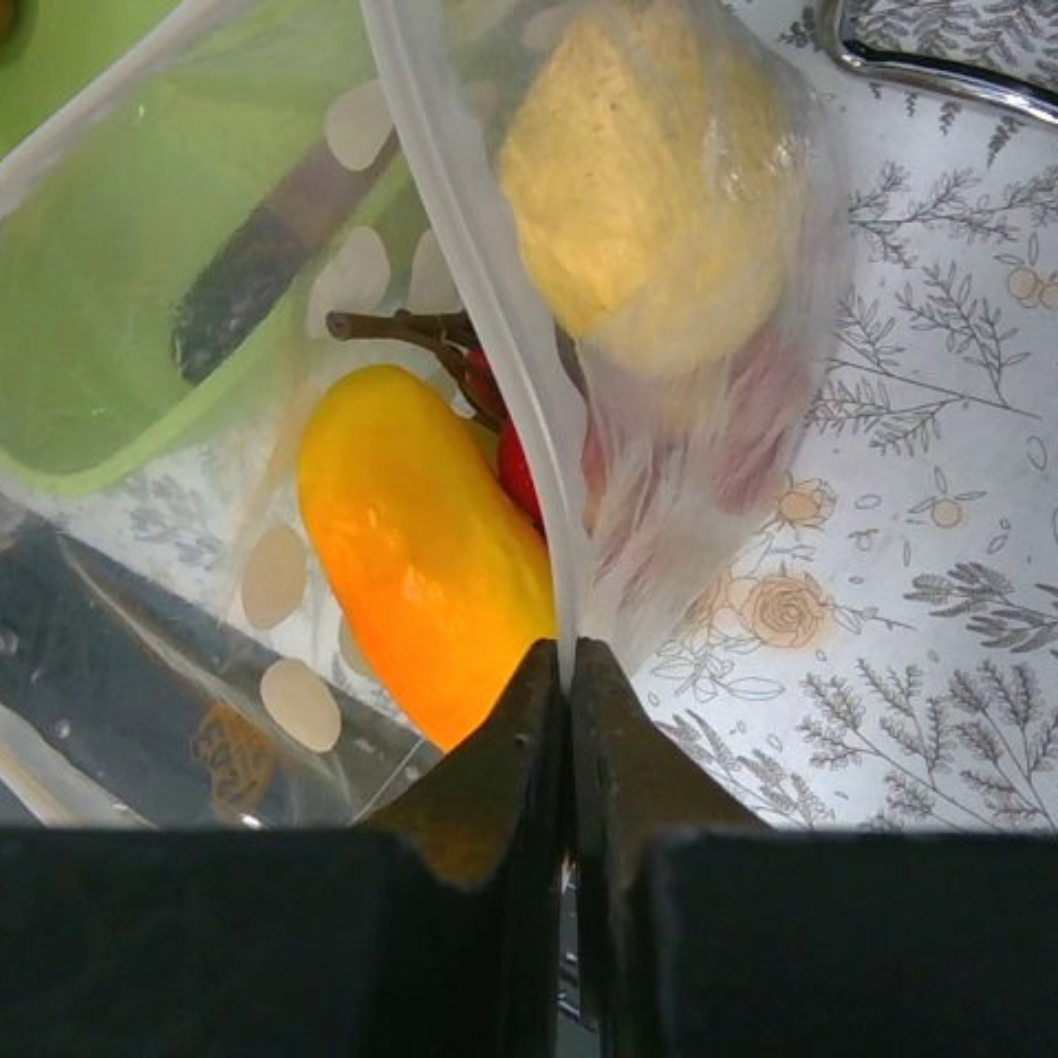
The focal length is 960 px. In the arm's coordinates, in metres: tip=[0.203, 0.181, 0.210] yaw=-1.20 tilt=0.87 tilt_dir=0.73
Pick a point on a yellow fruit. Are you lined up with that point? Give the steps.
Yellow fruit: at (426, 545)
Where the gripper would land if it went straight down: (803, 547)
Offset right in the image ≈ -0.066 m
Offset up in the image ≈ 0.011 m
Image right, in the arm's axes = (cos(yaw), sin(yaw)) = (cos(-1.20), sin(-1.20)) = (0.362, -0.932)
Image up, in the arm's axes = (-sin(yaw), cos(yaw)) = (0.932, 0.362)
Move = offset right * image right + offset up * image up = -0.066 * (0.362, -0.932) + 0.011 * (0.932, 0.362) = (-0.014, 0.065) m
New position = tip + move = (0.203, 0.181) + (-0.014, 0.065) = (0.189, 0.246) m
Length of the move = sqrt((-0.014)^2 + 0.065^2) = 0.066 m
Lined up (within 0.02 m)? 0.066 >= 0.02, so no
